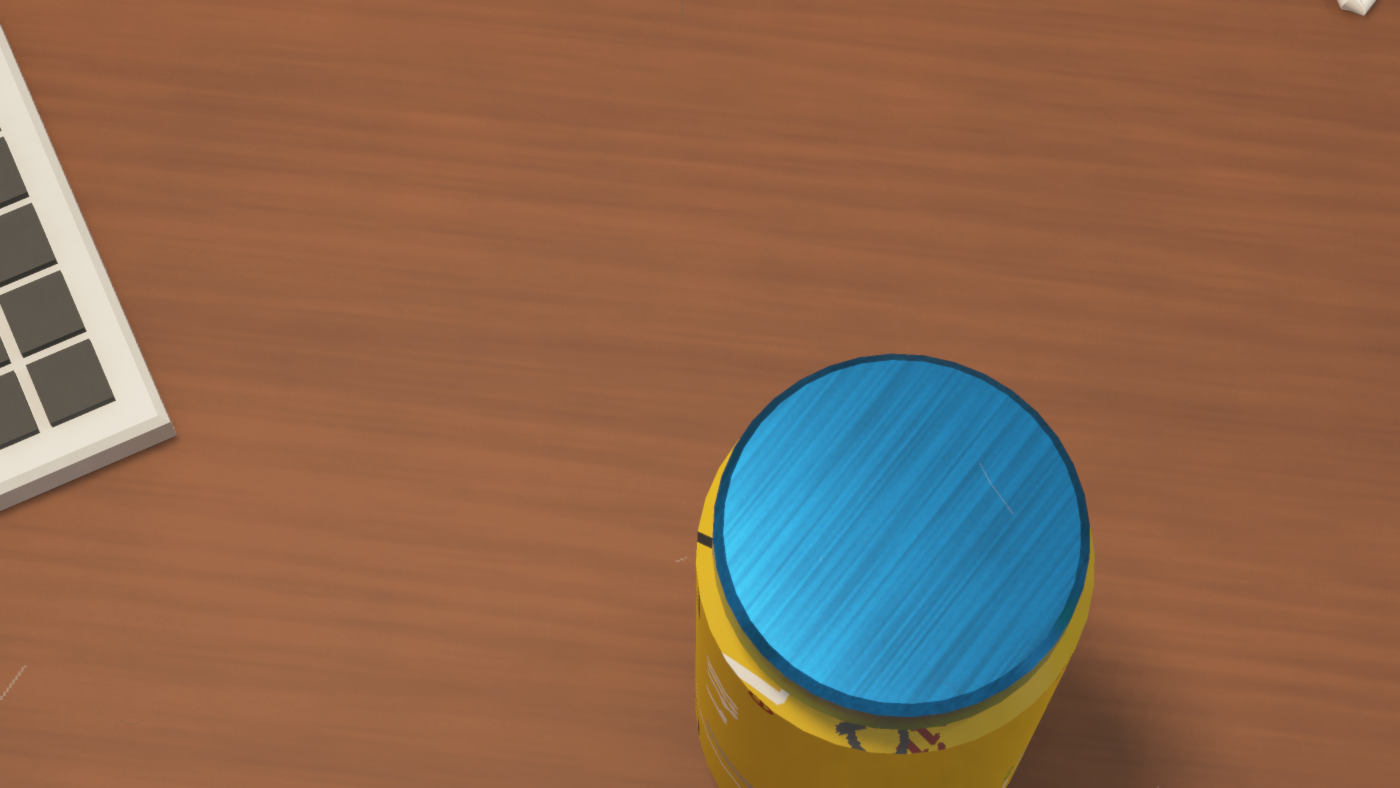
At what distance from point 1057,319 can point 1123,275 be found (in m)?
0.02

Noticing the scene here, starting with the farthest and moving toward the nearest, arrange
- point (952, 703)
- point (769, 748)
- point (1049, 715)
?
1. point (1049, 715)
2. point (769, 748)
3. point (952, 703)

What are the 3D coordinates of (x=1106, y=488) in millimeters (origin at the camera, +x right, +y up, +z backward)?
(97, -22, -719)

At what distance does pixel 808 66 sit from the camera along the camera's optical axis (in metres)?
0.75

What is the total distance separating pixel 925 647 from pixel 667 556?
0.555ft

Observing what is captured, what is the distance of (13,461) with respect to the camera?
27.81 inches

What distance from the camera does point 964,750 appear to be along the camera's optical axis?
22.58 inches

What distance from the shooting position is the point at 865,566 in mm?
557

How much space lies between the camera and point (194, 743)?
69.9 cm

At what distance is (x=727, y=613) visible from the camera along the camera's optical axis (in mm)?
564

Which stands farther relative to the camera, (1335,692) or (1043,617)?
(1335,692)

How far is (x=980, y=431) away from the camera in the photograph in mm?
565

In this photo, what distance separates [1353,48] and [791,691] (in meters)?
0.28

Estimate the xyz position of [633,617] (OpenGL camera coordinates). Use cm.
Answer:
(-1.6, -5.2, -70.9)

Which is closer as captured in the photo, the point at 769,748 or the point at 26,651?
the point at 769,748

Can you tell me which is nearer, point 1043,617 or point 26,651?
point 1043,617

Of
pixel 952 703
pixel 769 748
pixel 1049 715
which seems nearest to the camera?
pixel 952 703

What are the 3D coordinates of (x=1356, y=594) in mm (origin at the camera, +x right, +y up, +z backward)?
(154, -47, -711)

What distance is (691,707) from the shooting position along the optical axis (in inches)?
27.64

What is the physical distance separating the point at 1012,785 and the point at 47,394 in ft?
0.80

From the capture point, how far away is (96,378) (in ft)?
2.33

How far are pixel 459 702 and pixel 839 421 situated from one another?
0.17m

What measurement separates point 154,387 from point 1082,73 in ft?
0.79
